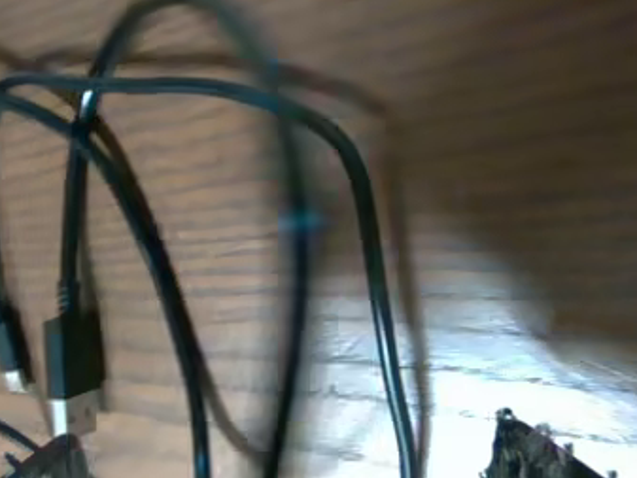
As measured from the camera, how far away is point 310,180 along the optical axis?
13.2cm

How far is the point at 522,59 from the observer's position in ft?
0.371

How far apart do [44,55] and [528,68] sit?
0.117 metres

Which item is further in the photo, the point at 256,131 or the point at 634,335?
the point at 256,131

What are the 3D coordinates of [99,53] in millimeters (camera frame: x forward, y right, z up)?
(149, -54, 45)

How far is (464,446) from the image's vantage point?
0.128m

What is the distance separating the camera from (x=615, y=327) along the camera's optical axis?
0.372ft

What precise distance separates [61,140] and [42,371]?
0.068m

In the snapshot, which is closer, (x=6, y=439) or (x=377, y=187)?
(x=377, y=187)

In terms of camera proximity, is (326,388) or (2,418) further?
(2,418)

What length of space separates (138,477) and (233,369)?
5.0cm

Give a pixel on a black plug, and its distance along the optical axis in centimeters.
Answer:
(68,363), 15.7 centimeters

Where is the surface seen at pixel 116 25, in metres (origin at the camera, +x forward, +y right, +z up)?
(0.145, -0.048, 0.051)

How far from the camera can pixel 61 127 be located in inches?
6.07

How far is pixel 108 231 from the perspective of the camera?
0.156 metres

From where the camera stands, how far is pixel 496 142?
117mm

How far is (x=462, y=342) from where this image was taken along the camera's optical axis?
0.408 feet
